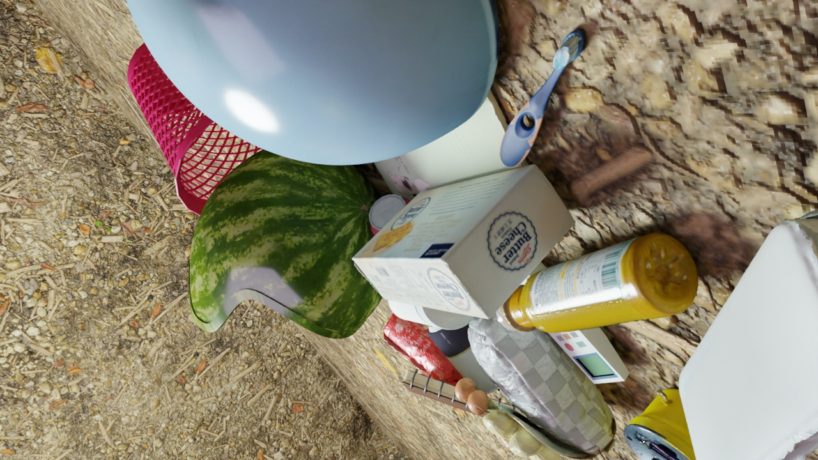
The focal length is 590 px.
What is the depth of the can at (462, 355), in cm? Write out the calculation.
Edges: (433, 327), (488, 392)
Actual size ≈ 11.2 cm
Size in the image = √((488 − 433)² + (392 − 327)²) = 85 px
Distance = focal length × actual size / size in the image = 590 × 11.2 / 85 = 77.7 cm
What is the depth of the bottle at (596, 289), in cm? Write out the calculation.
Edges: (496, 312), (697, 278)
Actual size ≈ 15.5 cm
Size in the image = √((697 − 496)² + (312 − 278)²) = 204 px
Distance = focal length × actual size / size in the image = 590 × 15.5 / 204 = 44.8 cm
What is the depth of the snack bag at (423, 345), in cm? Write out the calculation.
Edges: (387, 320), (459, 380)
Actual size ≈ 14.3 cm
Size in the image = √((459 − 387)² + (380 − 320)²) = 94 px
Distance = focal length × actual size / size in the image = 590 × 14.3 / 94 = 89.8 cm
